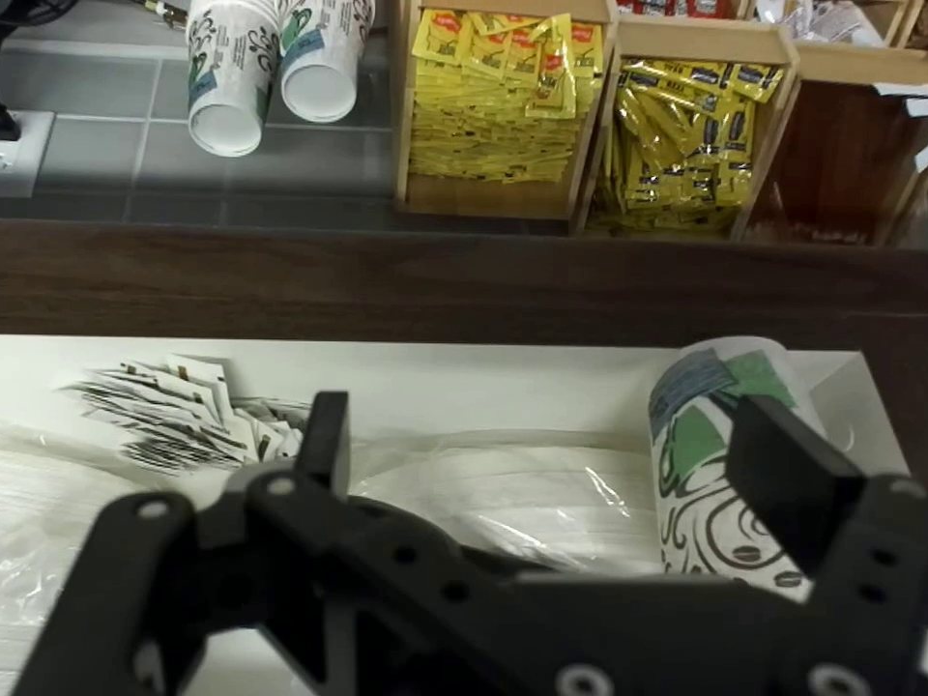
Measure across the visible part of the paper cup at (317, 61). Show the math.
True size ~ 6.0 cm
Opposite edges: (282, 61), (359, 61)
Size in the image = 359 - 282 = 77 px
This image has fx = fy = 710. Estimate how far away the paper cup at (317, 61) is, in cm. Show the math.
Depth = focal length * true size / size in the image = 710 * 6.0 / 77 = 55.3 cm
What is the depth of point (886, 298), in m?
0.32
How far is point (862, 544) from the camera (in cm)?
9.4
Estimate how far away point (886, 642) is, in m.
0.07
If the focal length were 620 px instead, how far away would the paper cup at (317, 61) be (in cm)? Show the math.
Depth = focal length * true size / size in the image = 620 * 6.0 / 77 = 48.3 cm
